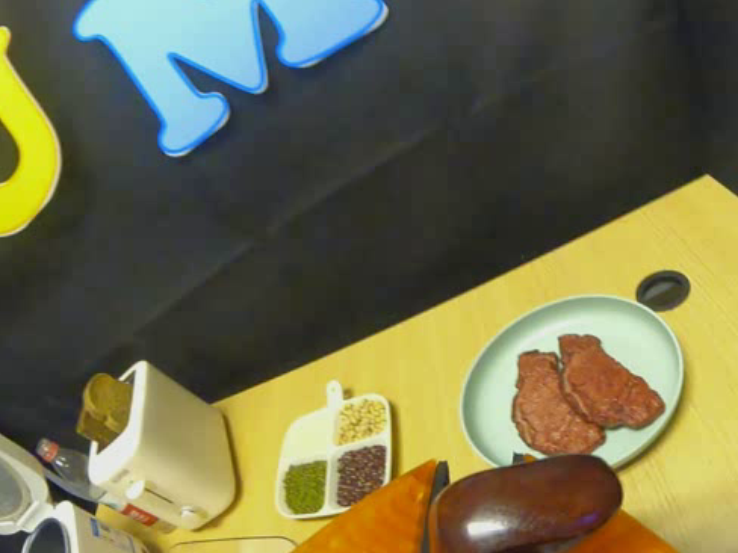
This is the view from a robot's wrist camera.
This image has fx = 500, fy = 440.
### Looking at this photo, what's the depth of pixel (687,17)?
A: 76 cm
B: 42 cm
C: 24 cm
B

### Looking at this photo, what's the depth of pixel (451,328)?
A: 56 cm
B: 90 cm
A

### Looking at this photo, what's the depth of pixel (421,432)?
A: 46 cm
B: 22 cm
A

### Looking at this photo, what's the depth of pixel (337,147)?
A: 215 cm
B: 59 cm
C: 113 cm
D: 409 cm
B

